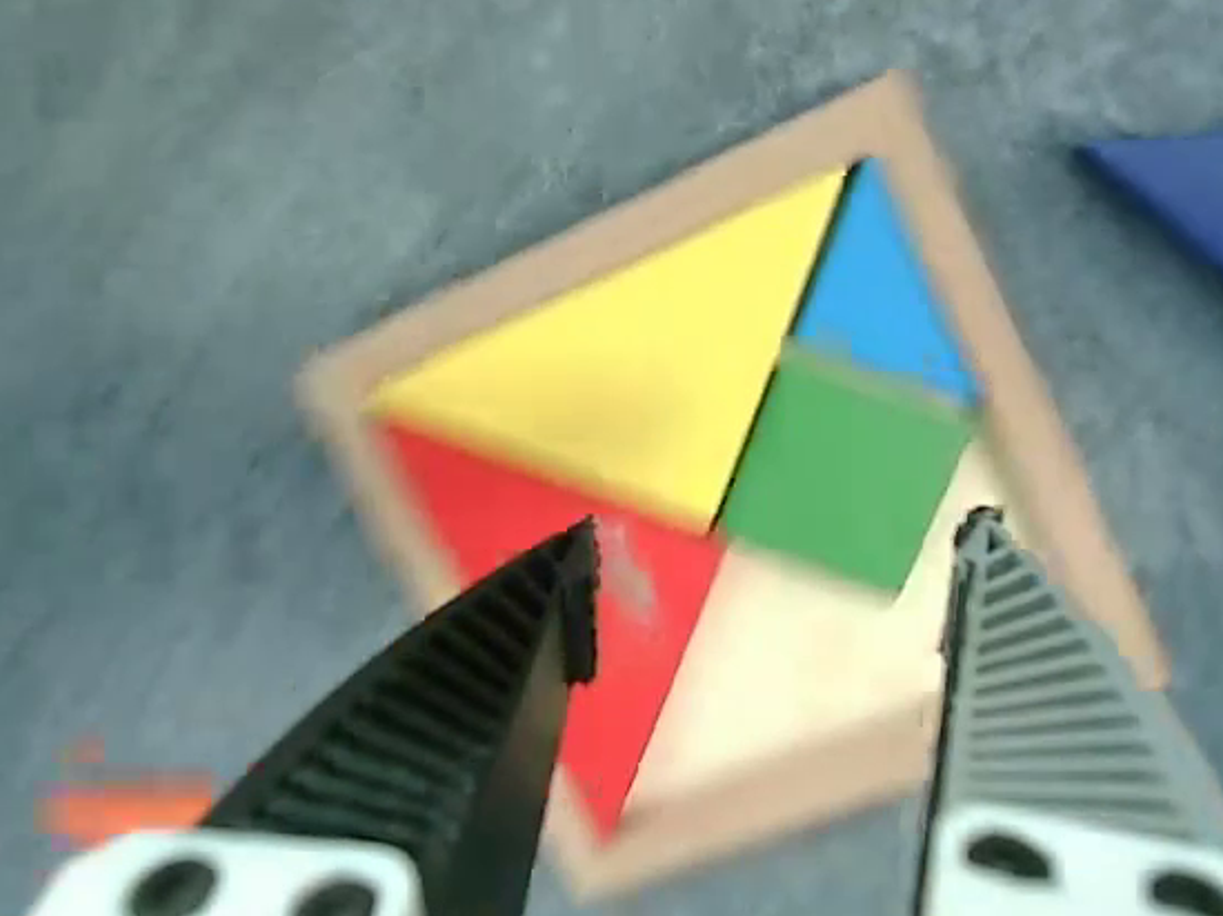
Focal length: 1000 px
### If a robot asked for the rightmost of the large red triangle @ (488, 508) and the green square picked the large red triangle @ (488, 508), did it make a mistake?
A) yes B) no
A

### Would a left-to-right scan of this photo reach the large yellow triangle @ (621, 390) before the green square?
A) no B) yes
B

